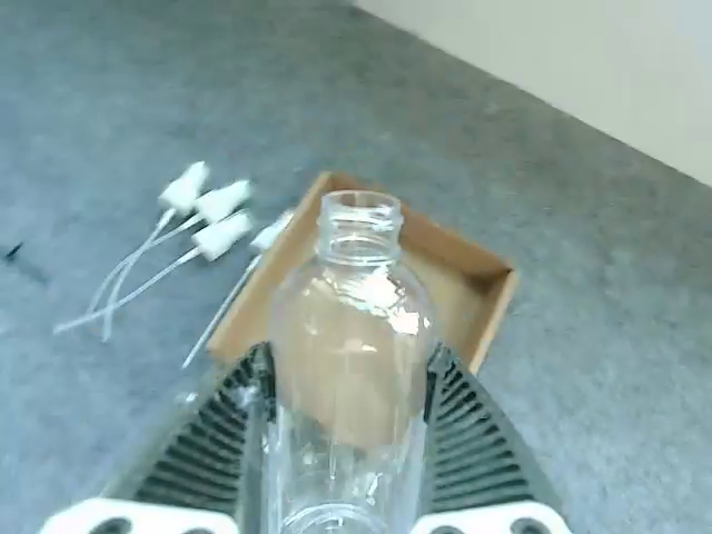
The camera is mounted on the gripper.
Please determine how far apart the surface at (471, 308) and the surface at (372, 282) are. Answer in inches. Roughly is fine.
My estimate is 11 inches.
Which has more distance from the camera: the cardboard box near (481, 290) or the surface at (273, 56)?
I think the surface at (273, 56).
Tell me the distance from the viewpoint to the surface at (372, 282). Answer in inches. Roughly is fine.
Roughly 4 inches.
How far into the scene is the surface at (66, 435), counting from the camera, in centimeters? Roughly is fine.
Close to 32 centimeters.
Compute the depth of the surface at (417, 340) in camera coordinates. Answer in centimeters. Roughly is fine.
About 11 centimeters from the camera.
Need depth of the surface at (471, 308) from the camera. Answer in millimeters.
Estimated at 372 millimeters.
